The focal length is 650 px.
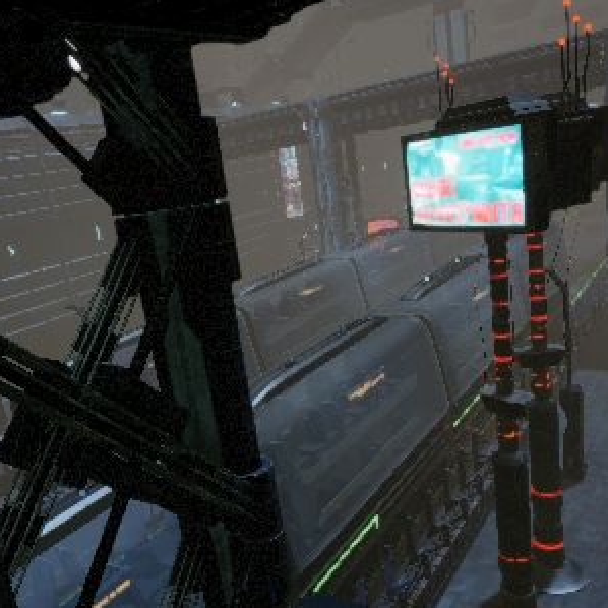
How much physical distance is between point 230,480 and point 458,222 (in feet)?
20.3

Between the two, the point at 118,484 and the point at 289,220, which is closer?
the point at 118,484

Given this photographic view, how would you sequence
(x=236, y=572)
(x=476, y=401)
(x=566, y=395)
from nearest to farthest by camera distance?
(x=236, y=572) → (x=566, y=395) → (x=476, y=401)

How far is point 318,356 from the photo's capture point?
14.4 meters

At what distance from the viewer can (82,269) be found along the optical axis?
122 ft

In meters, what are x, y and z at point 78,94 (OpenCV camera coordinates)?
(-17.91, -16.37, 50.90)

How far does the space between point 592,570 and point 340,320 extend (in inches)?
593

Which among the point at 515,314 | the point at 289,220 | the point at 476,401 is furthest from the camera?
the point at 289,220

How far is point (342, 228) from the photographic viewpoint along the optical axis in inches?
1516

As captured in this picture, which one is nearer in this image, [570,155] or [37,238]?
[570,155]

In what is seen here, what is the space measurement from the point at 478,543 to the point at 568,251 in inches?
1716

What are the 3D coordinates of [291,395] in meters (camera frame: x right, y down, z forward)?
(-0.53, 3.42, 23.95)

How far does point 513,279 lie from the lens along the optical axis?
24.7 meters

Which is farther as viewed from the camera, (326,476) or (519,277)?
(519,277)

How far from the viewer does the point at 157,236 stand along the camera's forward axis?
5471mm

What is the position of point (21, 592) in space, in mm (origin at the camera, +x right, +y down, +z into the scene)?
(-7723, 7876, 16519)

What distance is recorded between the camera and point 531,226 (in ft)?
29.9

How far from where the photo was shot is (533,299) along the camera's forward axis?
1281cm

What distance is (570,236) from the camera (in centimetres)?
6083

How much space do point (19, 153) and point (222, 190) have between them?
33314mm

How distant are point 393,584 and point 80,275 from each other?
2887 centimetres

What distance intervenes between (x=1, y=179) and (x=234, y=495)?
32.2 meters

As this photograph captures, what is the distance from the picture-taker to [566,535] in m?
15.4
